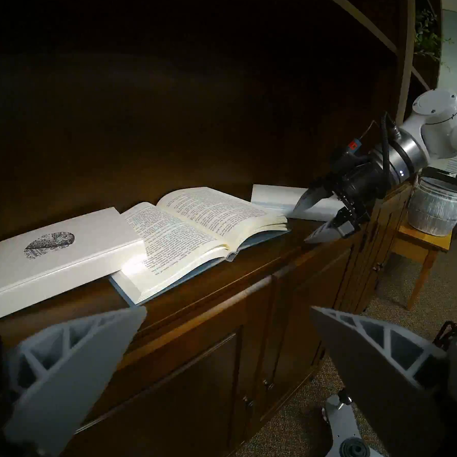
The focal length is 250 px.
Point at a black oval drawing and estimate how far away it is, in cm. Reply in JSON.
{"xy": [55, 241], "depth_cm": 34.2}
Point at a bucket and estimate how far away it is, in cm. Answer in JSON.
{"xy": [435, 204], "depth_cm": 117.0}
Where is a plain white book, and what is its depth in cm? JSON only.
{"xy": [30, 267], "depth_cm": 28.5}
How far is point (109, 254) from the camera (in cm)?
31.7
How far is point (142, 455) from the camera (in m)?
0.334
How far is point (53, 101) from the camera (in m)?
0.337
